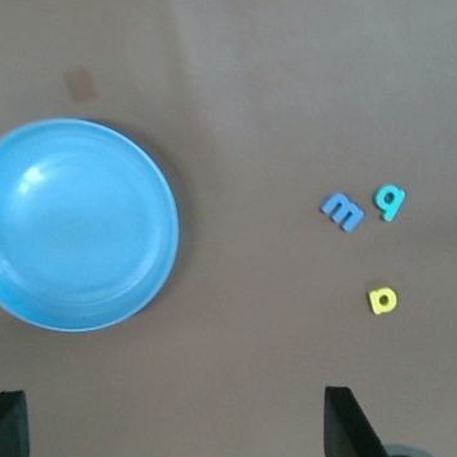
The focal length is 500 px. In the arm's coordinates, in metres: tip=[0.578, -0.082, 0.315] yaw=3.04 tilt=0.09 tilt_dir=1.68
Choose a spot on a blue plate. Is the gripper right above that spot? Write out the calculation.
Blue plate: pixel (69, 225)
Spot straight below the gripper: (192, 213)
Error right in the image ≈ -0.119 m
Error up in the image ≈ -0.009 m
Image right, in the arm's axes = (cos(yaw), sin(yaw)) = (cos(3.04), sin(3.04)) = (-0.995, 0.101)
Image up, in the arm's axes = (-sin(yaw), cos(yaw)) = (-0.101, -0.995)
Move = error right * image right + error up * image up = -0.119 * (-0.995, 0.101) + (-0.009) * (-0.101, -0.995) = (0.119, -0.003) m
Goal = tip + move = (0.578, -0.082) + (0.119, -0.003) = (0.697, -0.085) m
Distance to move = sqrt(0.119^2 + (-0.003)^2) = 0.119 m
Lined up (within 0.02 m)? 0.119 >= 0.02, so no
